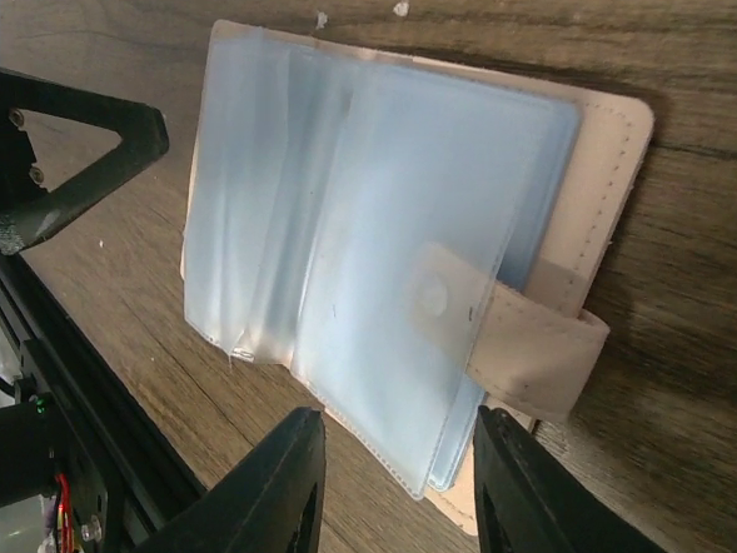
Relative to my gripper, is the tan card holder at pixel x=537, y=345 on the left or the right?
Right.
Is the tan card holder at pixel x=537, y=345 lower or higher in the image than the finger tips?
Higher.
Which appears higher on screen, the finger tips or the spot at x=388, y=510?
The finger tips.
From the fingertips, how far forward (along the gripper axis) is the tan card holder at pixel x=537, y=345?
0.007 m.
